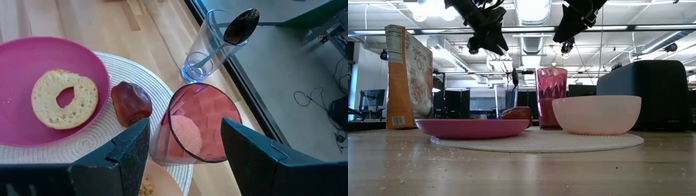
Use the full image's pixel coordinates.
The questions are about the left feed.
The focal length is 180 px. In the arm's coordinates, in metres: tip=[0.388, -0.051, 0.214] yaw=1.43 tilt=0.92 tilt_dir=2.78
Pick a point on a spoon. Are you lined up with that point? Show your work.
Spoon: pixel (238, 27)
Spot straight below the gripper: (142, 174)
Error right in the picture: about 0.115 m
Error up in the picture: about 0.202 m
Picture right, in the arm's axes = (cos(yaw), sin(yaw)) = (cos(1.43), sin(1.43)) = (0.140, 0.990)
Picture up, in the arm's axes = (-sin(yaw), cos(yaw)) = (-0.990, 0.140)
Move = error right * picture right + error up * picture up = 0.115 * (0.140, 0.990) + 0.202 * (-0.990, 0.140) = (-0.184, 0.142) m
New position = tip + move = (0.388, -0.051) + (-0.184, 0.142) = (0.204, 0.091) m
Distance to move = sqrt((-0.184)^2 + 0.142^2) = 0.232 m
Lined up (within 0.02 m)? 0.232 >= 0.02, so no
